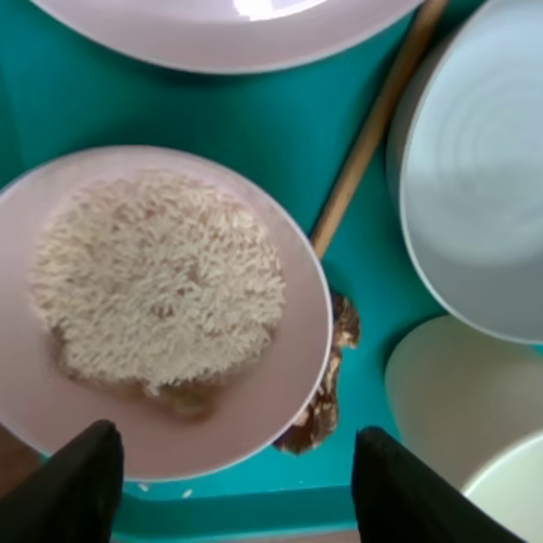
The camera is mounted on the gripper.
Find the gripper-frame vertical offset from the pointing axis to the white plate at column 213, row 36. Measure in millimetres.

Up by 71 mm

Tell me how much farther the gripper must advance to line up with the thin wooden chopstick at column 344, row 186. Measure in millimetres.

Roughly 108 mm

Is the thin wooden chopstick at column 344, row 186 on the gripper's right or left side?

Right

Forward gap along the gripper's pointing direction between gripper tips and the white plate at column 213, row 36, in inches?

Roughly 4.0 in

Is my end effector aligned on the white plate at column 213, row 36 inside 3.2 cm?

Nope

